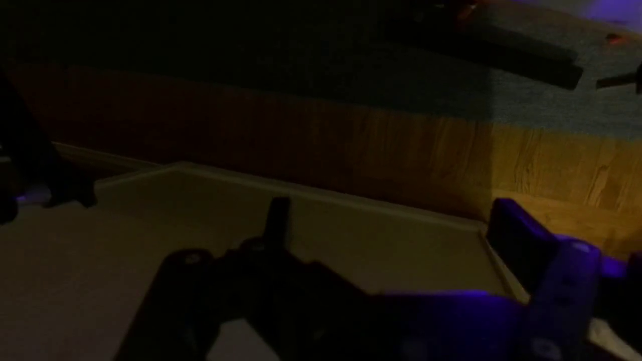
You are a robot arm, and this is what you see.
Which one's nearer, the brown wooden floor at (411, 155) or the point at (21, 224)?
The point at (21, 224).
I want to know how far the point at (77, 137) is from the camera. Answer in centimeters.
190.5 cm.
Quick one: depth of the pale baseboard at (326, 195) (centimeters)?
152.6 cm.
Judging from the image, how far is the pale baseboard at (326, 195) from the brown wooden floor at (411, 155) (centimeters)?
38.8 cm.
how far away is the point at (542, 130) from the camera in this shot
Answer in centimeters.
137.1 cm.
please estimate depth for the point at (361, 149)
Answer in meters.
1.562 m.
